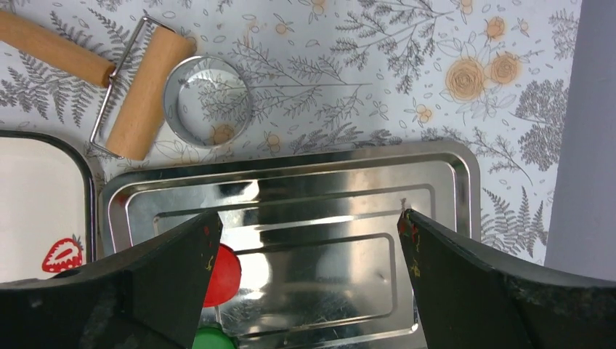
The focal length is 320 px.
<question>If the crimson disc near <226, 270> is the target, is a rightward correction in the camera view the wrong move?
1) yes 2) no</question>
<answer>1) yes</answer>
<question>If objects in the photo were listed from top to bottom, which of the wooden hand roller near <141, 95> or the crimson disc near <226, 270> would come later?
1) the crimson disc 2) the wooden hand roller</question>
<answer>1) the crimson disc</answer>
